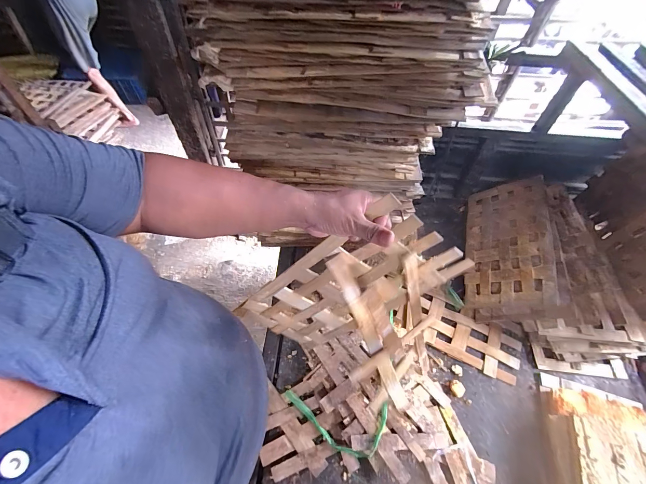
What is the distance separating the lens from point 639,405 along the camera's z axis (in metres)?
0.710

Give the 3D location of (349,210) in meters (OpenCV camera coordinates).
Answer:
(0.035, -0.042, 0.380)

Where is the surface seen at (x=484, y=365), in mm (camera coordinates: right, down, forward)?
(434, 331, 774)

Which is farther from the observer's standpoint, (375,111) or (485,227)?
(485,227)

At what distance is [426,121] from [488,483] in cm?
78.7

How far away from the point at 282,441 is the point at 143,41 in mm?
1370

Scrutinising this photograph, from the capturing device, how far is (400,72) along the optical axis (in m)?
0.502

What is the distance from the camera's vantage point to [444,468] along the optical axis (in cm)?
64.3

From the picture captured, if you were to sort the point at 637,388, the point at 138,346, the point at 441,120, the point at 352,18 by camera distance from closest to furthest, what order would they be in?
the point at 138,346 < the point at 352,18 < the point at 441,120 < the point at 637,388

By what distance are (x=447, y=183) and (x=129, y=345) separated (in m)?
1.063

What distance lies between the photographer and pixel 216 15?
472 mm

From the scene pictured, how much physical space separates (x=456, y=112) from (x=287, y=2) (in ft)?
1.130

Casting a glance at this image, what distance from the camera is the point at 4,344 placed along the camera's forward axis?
0.494 ft

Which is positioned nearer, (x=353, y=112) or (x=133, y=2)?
(x=353, y=112)

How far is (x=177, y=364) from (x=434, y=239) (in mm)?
383

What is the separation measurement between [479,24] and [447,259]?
14.44 inches

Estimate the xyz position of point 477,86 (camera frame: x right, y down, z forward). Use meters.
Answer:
(0.281, -0.282, 0.525)

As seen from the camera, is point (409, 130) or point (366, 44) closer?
point (366, 44)

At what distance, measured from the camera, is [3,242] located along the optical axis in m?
0.178

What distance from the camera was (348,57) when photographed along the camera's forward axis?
486 millimetres

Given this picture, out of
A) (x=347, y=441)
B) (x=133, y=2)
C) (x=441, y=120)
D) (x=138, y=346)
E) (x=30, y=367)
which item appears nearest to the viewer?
(x=30, y=367)

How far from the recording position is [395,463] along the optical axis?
0.618 m

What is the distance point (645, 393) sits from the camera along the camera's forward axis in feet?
2.491
